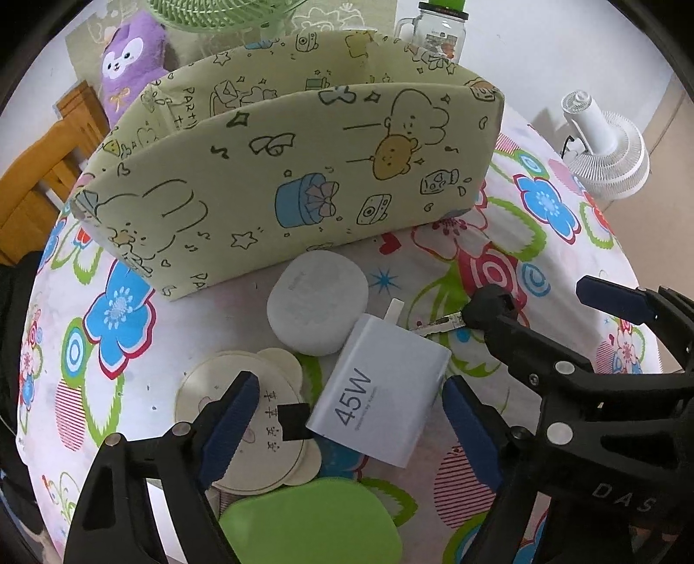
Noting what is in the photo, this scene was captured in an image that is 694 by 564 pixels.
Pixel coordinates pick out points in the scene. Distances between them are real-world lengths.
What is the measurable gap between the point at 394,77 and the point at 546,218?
17.6 cm

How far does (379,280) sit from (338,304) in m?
0.035

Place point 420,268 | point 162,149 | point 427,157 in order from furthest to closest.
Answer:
point 420,268 → point 427,157 → point 162,149

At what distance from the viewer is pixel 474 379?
131 millimetres

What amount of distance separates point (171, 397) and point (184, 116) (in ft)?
0.686

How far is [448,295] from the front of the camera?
0.150m

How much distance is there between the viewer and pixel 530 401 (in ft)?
0.411

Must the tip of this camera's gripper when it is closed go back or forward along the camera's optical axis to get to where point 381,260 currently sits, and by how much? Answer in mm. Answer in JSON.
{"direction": "forward", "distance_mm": 27}

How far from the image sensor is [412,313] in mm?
145

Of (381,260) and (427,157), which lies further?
(381,260)

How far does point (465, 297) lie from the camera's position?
0.150 metres

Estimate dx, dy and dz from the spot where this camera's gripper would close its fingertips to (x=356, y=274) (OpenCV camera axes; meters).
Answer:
(0.004, -0.049, 0.005)

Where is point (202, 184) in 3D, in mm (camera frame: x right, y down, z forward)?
(-54, -44, 80)

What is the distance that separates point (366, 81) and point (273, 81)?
0.082 metres

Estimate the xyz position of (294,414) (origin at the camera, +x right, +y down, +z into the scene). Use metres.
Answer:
(-0.026, 0.052, 0.115)

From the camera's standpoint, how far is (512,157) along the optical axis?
21.7 cm

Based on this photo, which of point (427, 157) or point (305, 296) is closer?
point (427, 157)

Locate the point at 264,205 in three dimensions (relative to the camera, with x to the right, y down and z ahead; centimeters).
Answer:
(-3.6, -4.1, 10.3)

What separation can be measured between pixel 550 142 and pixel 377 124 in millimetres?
873

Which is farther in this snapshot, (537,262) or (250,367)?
(537,262)

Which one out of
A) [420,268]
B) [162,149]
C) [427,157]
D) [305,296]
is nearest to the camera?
[162,149]

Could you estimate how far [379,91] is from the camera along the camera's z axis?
71 millimetres

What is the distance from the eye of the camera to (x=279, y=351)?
0.127 meters

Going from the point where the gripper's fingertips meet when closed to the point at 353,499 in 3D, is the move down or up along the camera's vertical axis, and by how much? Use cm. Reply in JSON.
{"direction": "down", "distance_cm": 5.7}

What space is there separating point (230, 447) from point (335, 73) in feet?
0.858

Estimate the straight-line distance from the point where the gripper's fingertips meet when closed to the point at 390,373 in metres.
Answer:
0.030

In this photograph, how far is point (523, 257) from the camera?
16.4 centimetres
